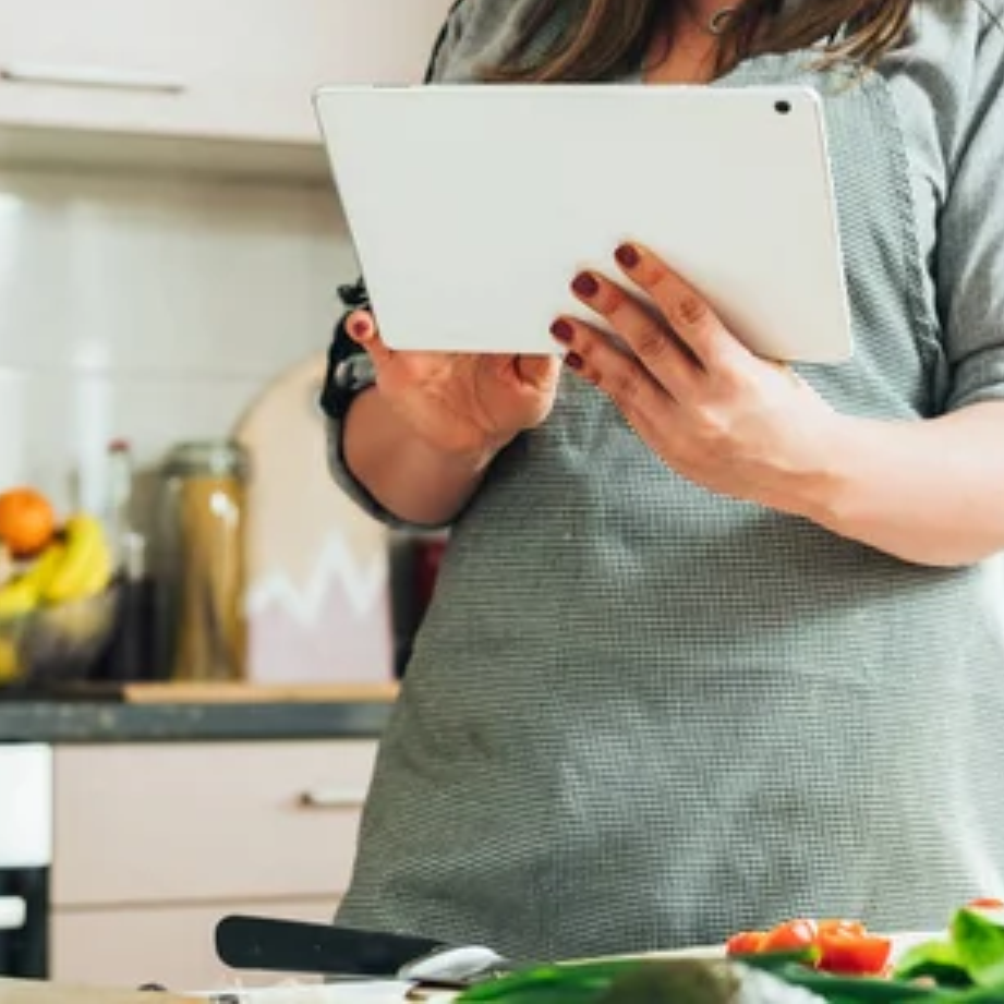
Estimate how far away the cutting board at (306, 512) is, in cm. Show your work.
Opposite edges: (306, 359), (322, 683)
Real size: about 35.7 cm
Size in the image = sqrt((322 - 306)^2 + (683 - 359)^2) = 324 px
Focal length: about 2540 px
Distance from the camera = focal length * real size / size in the image = 2540 * 35.7 / 324 = 279.9 cm
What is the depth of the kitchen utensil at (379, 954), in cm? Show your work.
Opposite edges: (213, 941), (509, 964)
Real size: about 11.4 cm
Size in the image = sqrt((509 - 213)^2 + (964 - 941)^2) = 297 px
Distance from the camera = focal length * real size / size in the image = 2540 * 11.4 / 297 = 97.5 cm
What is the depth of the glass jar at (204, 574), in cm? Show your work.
Opposite edges: (197, 441), (198, 679)
Real size: about 26.3 cm
Size in the image = sqrt((198 - 197)^2 + (679 - 441)^2) = 238 px
Distance from the camera = focal length * real size / size in the image = 2540 * 26.3 / 238 = 280.7 cm
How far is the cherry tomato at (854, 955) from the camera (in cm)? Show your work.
Opposite edges: (819, 955), (891, 955)
Real size: about 2.2 cm
Size in the image = 891 - 819 = 72 px
Distance from the camera = focal length * real size / size in the image = 2540 * 2.2 / 72 = 77.6 cm
